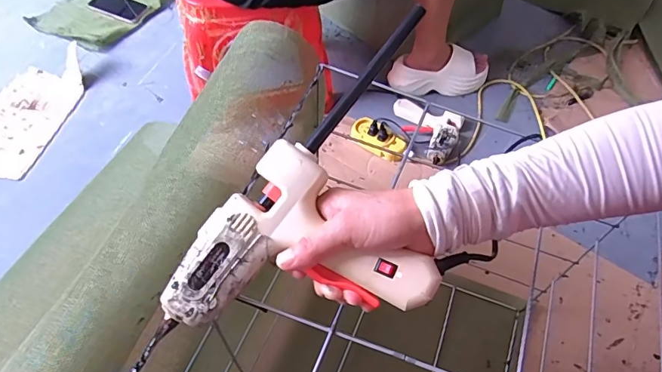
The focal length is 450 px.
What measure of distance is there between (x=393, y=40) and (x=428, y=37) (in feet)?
2.352

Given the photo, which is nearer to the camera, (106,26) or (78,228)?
(78,228)

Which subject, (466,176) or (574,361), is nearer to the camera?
(466,176)

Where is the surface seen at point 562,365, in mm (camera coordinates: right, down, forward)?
(390, 301, 713)

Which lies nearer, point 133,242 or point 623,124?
point 623,124

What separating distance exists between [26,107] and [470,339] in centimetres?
108.4

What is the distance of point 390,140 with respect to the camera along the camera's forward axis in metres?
0.978

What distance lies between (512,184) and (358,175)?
2.159ft

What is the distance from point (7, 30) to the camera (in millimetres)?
1263

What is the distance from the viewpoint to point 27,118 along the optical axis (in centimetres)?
108.1

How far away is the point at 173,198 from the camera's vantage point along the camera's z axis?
1.351ft

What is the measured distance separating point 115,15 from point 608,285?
136.6 centimetres

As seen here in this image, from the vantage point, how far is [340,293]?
0.331 metres

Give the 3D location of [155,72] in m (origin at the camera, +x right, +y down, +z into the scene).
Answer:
(-0.426, -0.275, 1.173)

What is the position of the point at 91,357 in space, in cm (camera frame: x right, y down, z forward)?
(-17.1, 12.4, 33.5)

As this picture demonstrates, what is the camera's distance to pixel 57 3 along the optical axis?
133.7cm

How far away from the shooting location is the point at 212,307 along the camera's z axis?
330 millimetres

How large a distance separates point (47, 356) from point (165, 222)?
0.127 m

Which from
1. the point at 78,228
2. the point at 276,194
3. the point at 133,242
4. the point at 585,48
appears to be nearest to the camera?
the point at 276,194

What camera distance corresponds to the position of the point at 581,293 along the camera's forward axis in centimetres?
79.0

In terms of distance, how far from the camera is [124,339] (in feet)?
1.142

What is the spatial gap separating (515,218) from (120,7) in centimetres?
135.9

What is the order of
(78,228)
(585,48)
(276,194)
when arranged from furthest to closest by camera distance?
(585,48) > (78,228) > (276,194)
